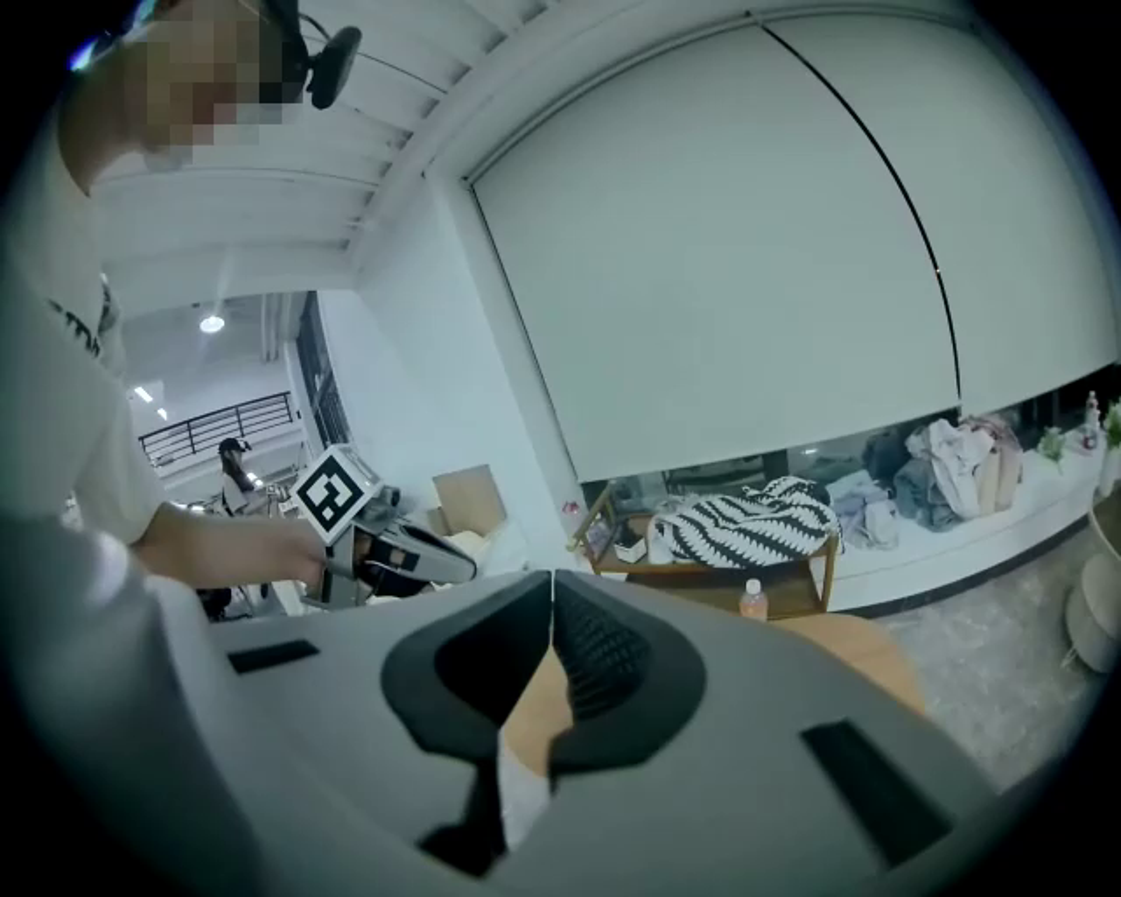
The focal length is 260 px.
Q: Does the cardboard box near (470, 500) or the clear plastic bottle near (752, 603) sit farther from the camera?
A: the cardboard box
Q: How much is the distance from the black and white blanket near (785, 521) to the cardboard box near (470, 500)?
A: ~59.4 inches
